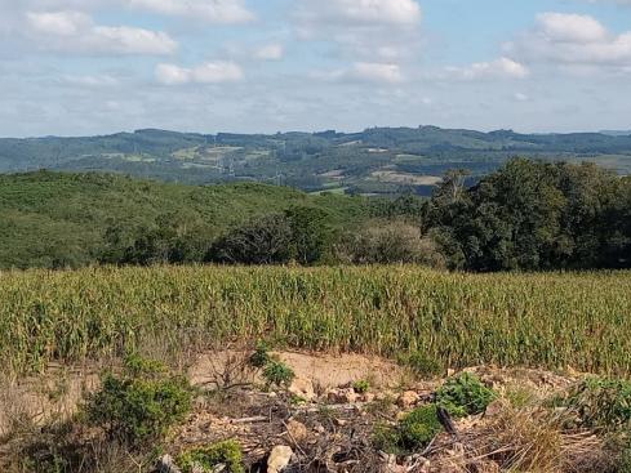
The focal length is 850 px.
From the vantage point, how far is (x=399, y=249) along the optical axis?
1841 inches

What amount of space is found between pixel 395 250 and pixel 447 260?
3.12 metres

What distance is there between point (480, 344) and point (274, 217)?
40.2 m

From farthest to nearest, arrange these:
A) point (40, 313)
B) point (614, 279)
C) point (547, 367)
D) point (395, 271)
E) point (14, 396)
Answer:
point (614, 279), point (395, 271), point (40, 313), point (547, 367), point (14, 396)

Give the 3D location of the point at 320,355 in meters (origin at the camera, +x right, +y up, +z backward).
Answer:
(0.20, -2.33, -17.31)

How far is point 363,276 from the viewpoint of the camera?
23.7 metres

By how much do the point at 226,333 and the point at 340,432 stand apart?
9318 millimetres

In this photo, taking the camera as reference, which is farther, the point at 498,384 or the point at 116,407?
the point at 498,384

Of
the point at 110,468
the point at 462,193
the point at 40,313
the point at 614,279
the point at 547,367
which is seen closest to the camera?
the point at 110,468

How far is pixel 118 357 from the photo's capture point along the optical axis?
50.9ft

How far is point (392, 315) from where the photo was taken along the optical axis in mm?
19716

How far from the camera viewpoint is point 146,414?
360 inches

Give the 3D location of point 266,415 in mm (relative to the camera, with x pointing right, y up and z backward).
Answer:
(-459, -1952, -9821)

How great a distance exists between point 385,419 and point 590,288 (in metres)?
19.5

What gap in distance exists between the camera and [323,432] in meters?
8.65

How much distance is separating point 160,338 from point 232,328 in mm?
3997

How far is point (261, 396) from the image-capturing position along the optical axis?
10.7m

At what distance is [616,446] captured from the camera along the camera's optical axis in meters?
8.56

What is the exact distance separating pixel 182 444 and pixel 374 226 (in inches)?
1743

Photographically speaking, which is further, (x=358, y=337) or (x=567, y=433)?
(x=358, y=337)

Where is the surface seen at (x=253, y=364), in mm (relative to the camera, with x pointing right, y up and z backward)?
(-859, -1981, -14012)

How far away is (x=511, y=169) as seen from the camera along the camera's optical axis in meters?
49.6

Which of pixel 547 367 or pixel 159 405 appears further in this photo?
pixel 547 367
